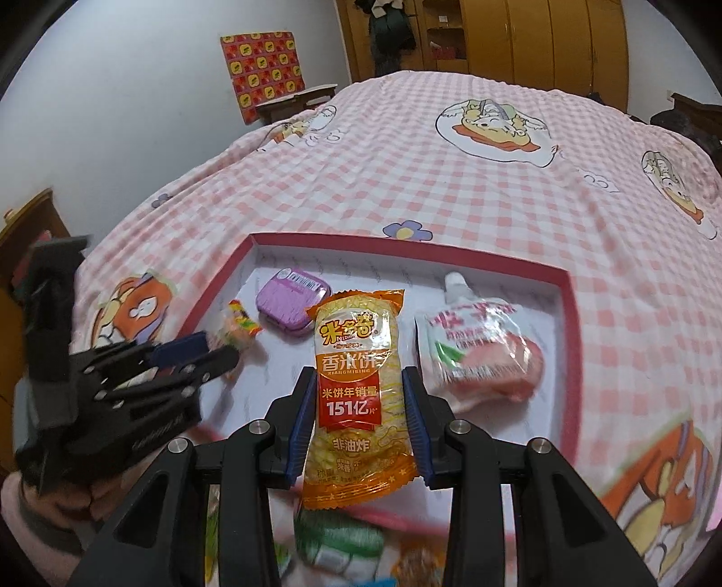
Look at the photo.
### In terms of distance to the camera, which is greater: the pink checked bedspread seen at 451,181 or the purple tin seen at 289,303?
the pink checked bedspread

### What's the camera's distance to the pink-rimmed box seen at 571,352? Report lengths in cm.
13.2 cm

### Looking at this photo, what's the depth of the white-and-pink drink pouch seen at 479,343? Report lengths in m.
0.144 m

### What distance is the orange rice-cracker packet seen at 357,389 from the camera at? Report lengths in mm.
106 mm

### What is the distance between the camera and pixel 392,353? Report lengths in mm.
115 mm

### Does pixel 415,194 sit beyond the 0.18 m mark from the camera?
yes

